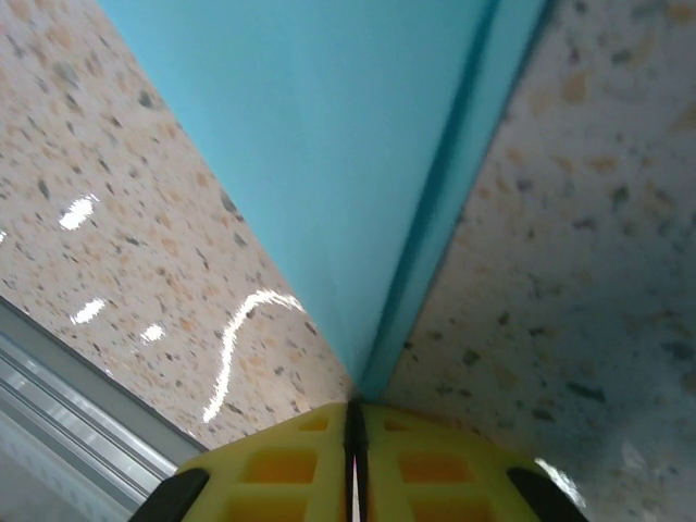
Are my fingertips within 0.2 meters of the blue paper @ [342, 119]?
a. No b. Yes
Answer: b.
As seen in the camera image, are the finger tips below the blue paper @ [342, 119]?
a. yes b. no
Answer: a.
